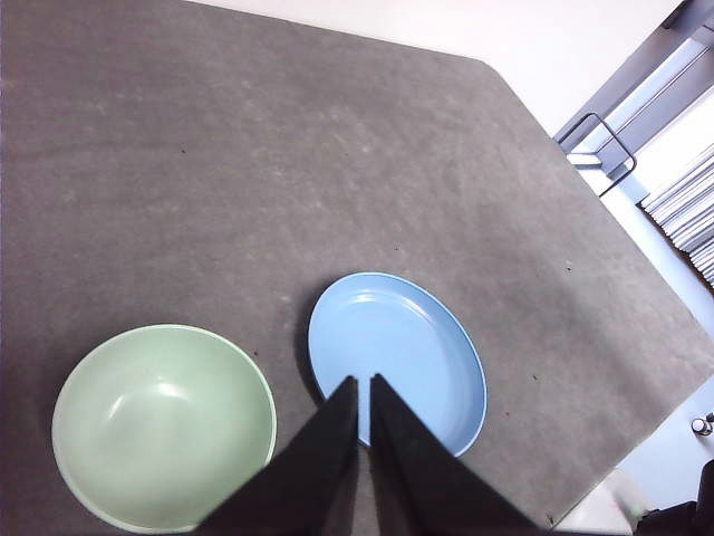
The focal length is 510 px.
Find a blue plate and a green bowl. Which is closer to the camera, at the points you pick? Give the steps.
Blue plate: pixel (375, 323), depth ≈ 52.6 cm
Green bowl: pixel (164, 418), depth ≈ 37.4 cm
Compare the depths: 37.4 < 52.6
Closer to the camera: green bowl
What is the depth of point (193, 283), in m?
0.454
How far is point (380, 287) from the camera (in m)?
0.547
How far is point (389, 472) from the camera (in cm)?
8.9
